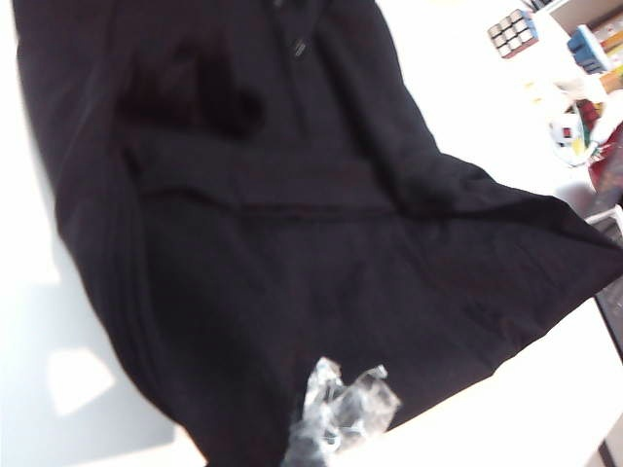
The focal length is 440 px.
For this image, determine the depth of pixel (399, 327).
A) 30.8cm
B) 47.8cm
A
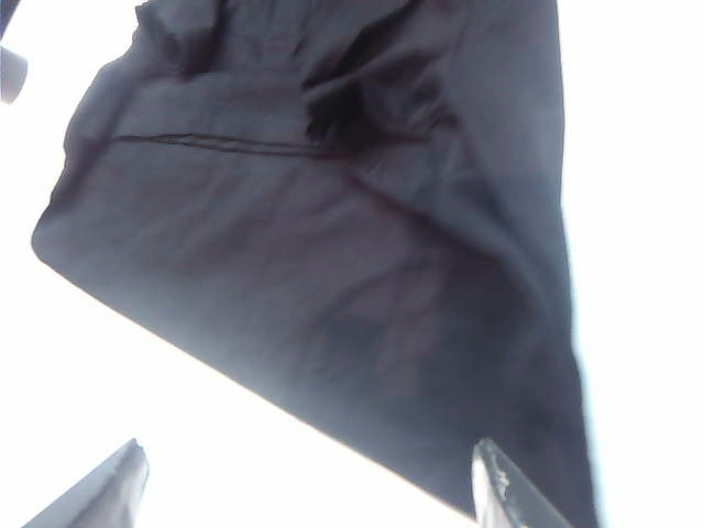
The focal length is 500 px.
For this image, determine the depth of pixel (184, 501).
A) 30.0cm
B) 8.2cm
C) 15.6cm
A
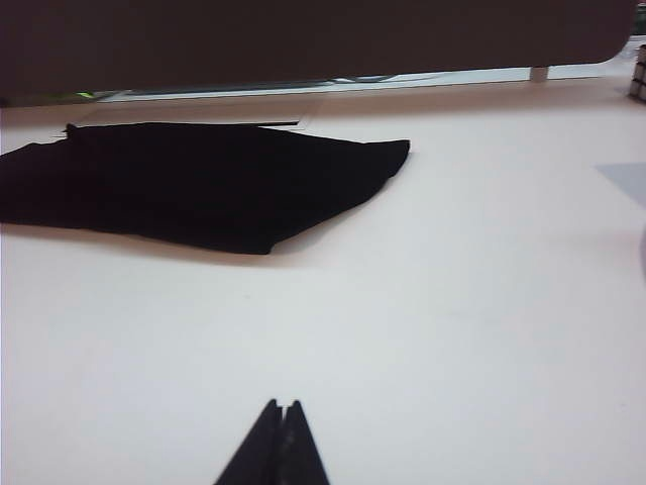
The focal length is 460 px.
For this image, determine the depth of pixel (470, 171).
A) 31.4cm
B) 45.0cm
B
